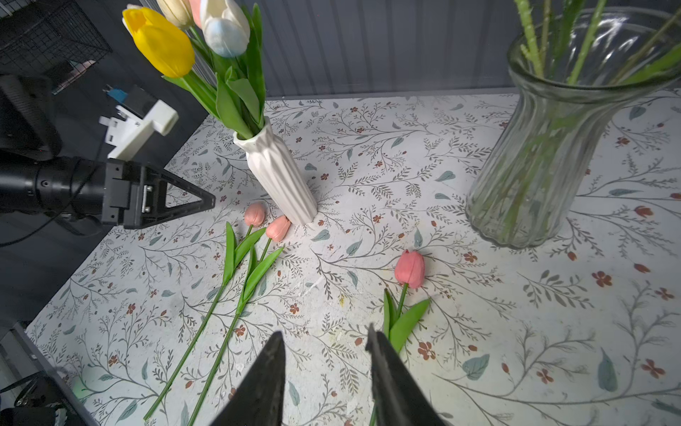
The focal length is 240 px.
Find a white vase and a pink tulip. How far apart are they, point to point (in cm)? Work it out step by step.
White vase: pixel (273, 166), depth ≈ 32.1 cm
Pink tulip: pixel (410, 269), depth ≈ 29.8 cm
Gap in the image plane ≈ 21.6 cm
Depth gap = 32.1 - 29.8 = 2.3 cm
Distance = √(gap in the image plane² + depth gap²) = √(21.6² + 2.3²) = 21.7 cm
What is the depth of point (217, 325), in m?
0.373
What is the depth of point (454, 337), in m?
0.276
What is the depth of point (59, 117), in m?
0.514
